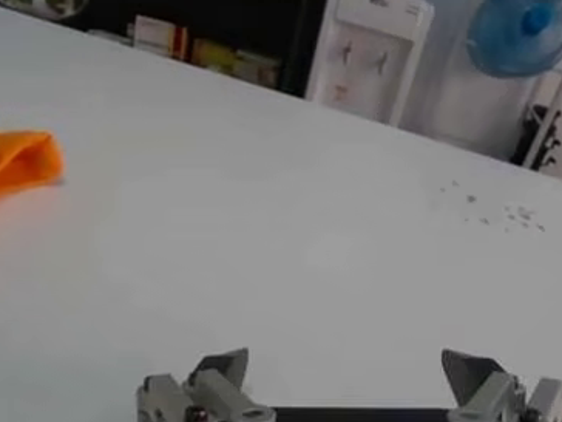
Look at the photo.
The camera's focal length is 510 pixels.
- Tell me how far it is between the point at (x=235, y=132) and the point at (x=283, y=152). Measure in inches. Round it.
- 2 inches
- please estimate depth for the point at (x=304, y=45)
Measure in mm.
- 1723 millimetres
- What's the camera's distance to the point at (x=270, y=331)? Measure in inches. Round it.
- 11 inches
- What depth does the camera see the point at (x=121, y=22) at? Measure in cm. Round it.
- 194 centimetres
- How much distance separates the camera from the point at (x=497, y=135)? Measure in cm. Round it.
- 180 centimetres
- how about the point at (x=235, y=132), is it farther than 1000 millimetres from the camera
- Nope
